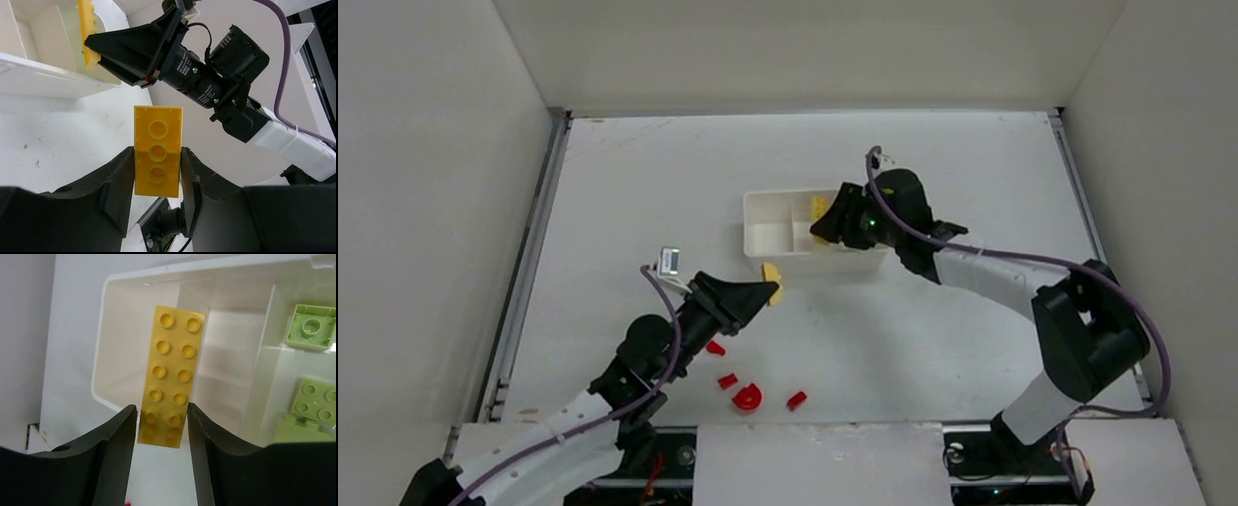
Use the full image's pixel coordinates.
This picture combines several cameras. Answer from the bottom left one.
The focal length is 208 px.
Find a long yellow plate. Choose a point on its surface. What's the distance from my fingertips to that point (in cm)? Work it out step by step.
Where the fingertips would meet: at (161, 408), depth ≈ 14.9 cm
Long yellow plate: at (173, 349), depth ≈ 13.1 cm
Forward = object depth − fingertip depth = 13.1 − 14.9 = -1.8 cm
Right of the fingertips ≈ 0.8 cm
Down from the fingertips ≈ -4.0 cm
Distance = √(forward² + right² + down²) = √((-1.8)² + 0.8² + (-4.0)²) = 4.5 cm
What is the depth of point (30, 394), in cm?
64.8
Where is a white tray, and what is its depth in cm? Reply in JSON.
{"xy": [99, 364], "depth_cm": 24.6}
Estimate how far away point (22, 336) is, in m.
0.588
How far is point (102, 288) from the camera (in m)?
0.398
